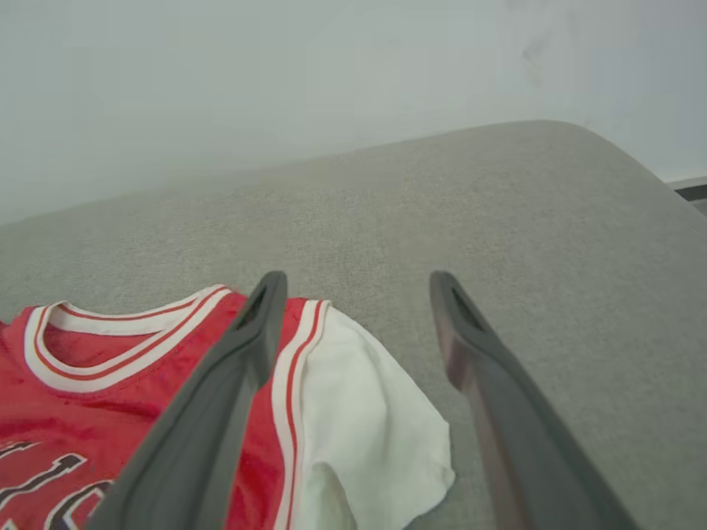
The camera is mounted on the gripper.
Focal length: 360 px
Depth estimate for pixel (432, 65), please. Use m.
about 0.526 meters
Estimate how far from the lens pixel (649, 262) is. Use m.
about 0.245 meters
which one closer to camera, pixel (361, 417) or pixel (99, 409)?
pixel (361, 417)
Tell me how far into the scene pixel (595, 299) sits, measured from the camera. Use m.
about 0.229 meters
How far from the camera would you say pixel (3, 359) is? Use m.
about 0.245 meters
